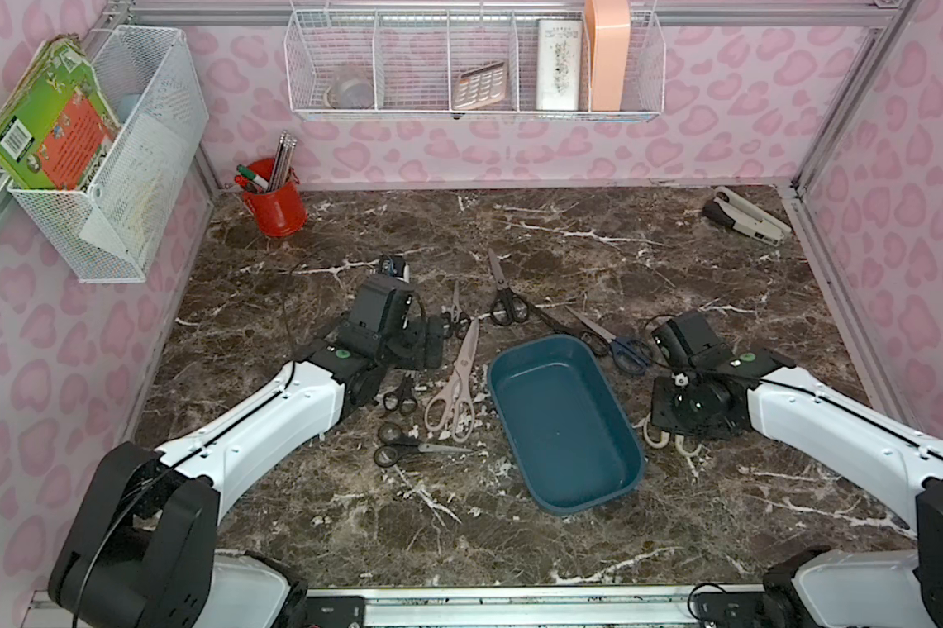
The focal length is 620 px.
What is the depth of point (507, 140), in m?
1.189
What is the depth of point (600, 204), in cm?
121.0
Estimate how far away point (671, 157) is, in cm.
123.4
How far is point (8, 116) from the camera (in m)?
0.664
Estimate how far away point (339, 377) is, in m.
0.610
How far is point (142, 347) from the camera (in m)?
1.043
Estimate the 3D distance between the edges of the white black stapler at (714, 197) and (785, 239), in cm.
14.3
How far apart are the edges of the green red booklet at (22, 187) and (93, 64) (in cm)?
18.3
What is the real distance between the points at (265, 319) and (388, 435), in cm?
30.4
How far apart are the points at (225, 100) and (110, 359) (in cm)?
48.1
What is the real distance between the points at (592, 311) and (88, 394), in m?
0.783
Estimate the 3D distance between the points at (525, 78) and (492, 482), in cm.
58.7
